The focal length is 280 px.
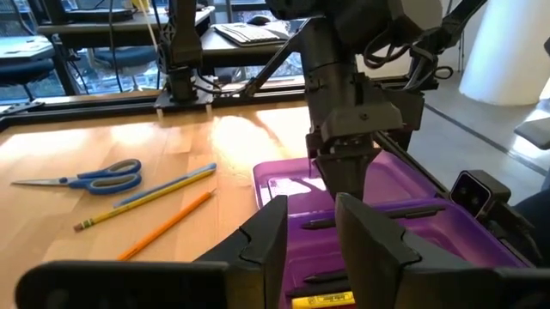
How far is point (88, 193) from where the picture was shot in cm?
39.5

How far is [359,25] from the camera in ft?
0.797

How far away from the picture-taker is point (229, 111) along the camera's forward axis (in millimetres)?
644

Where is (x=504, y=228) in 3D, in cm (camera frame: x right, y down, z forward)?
(24.4, 7.7, 29.7)

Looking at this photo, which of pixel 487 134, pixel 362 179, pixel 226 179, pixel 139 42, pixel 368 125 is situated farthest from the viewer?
pixel 487 134

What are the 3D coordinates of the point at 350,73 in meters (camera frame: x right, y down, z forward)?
(0.072, -0.084, 0.276)

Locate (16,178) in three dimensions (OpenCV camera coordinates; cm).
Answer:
(-40.6, 3.2, 42.9)

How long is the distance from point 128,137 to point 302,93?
397 millimetres

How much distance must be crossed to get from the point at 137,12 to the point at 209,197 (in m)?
0.952

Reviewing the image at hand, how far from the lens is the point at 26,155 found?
483 mm

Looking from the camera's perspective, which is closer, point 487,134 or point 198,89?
point 198,89

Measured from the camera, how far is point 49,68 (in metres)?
1.841

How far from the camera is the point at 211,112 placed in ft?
2.082

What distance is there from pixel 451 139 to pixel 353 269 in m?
2.541

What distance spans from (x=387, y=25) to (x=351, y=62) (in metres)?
0.053

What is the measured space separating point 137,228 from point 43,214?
0.136 metres

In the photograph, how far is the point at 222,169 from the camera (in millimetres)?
443

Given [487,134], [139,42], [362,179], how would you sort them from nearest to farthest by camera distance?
[362,179] < [139,42] < [487,134]

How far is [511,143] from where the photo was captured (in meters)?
2.133

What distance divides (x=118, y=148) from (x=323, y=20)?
1.391ft

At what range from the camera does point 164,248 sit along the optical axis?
1.028ft

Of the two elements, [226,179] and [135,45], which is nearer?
[226,179]

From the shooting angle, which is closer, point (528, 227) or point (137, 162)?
point (528, 227)
